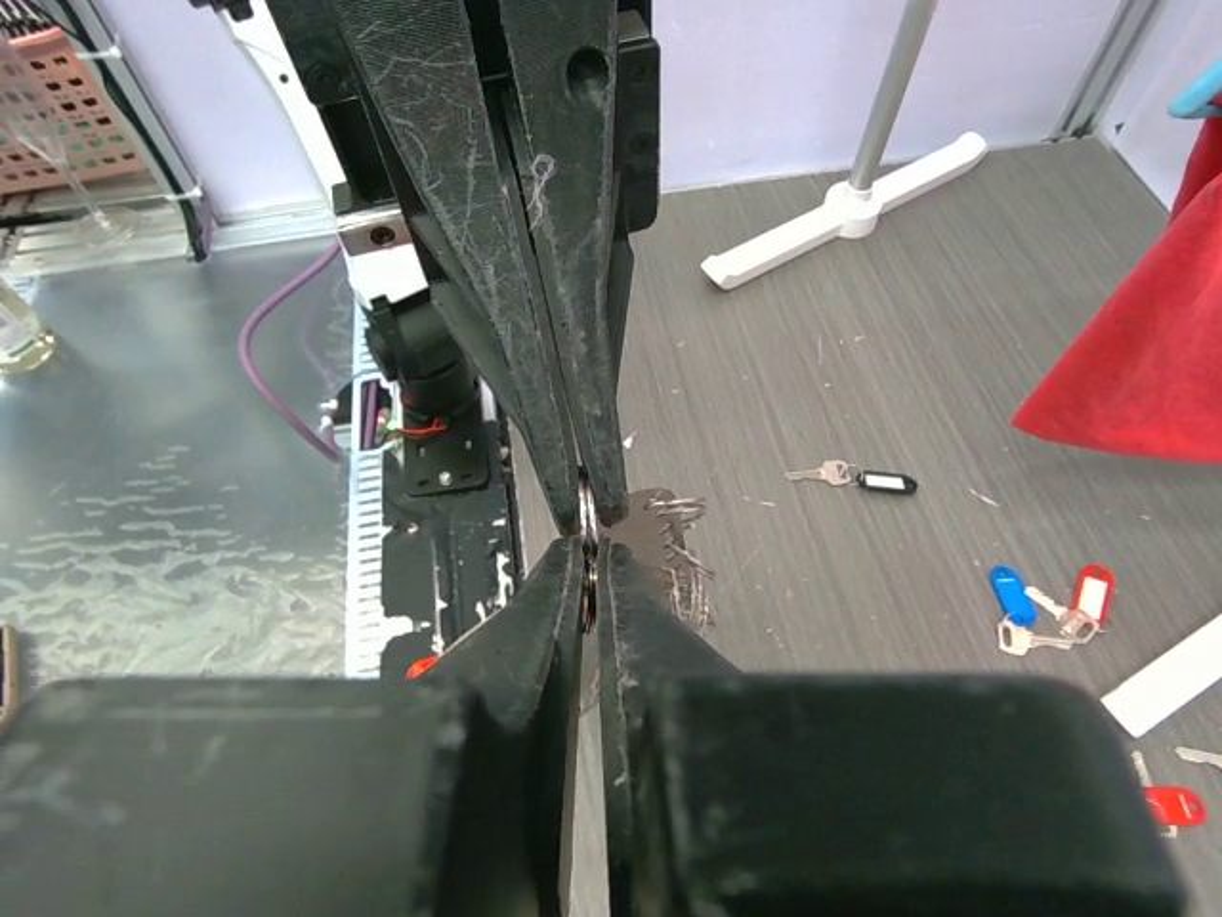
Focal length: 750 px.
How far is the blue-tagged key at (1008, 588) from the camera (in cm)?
52.6
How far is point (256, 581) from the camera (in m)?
0.584
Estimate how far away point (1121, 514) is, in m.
0.585
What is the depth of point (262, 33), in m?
0.425
